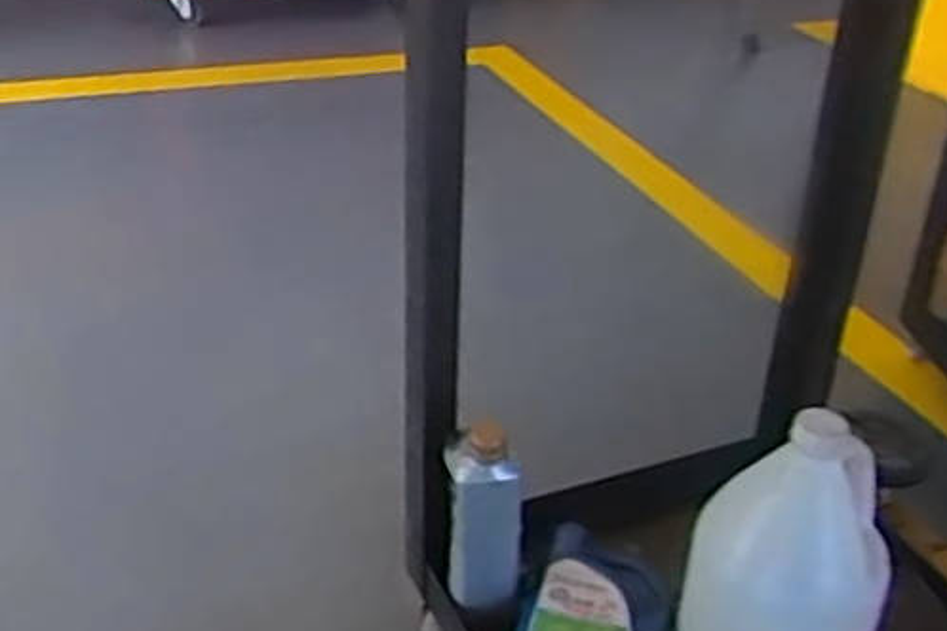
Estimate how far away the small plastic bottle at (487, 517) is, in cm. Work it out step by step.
Edge pixels: (481, 424), (487, 612)
Actual span ≈ 16.6 cm
Span in the image = √((487 - 481)² + (612 - 424)²) = 188 px
Focal length ≈ 1120 px
Depth = focal length × actual span / span in the image = 1120 × 16.6 / 188 = 98.9 cm
